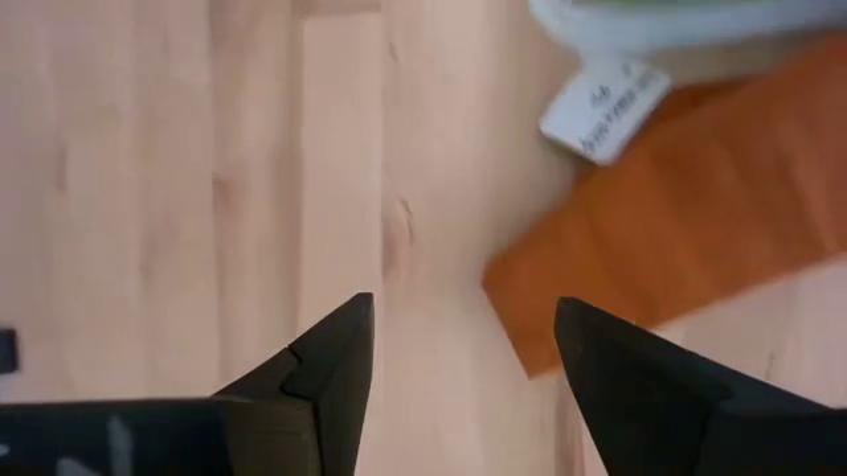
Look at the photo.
Operator: How much does the wrist need to advance for the fingertips to be even with the white label located at (601, 107) in centimeters? Reply in plain English.
Robot: It's 9.4 cm.
Operator: Tell me the horizontal and vertical moves to align the end effector with the white label located at (601, 107). Give it in centimeters. Reply in plain English.
Robot: Shift 6.7 cm to the right and 4.5 cm up.
